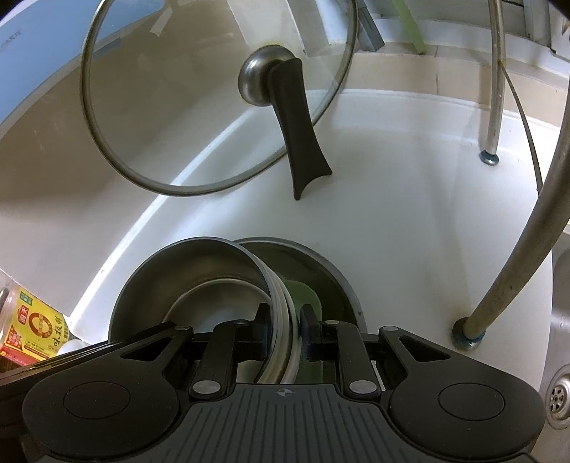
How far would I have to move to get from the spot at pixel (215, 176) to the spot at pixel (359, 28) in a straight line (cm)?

I get 28.7 centimetres.

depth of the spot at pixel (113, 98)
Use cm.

The depth is 22.6 centimetres.

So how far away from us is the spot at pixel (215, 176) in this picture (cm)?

Approximately 35.5 centimetres.

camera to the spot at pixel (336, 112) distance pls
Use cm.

It's 36.1 centimetres away.

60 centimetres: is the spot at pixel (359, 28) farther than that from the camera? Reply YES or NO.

NO.

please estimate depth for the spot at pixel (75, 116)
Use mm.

The spot at pixel (75, 116) sits about 198 millimetres away.

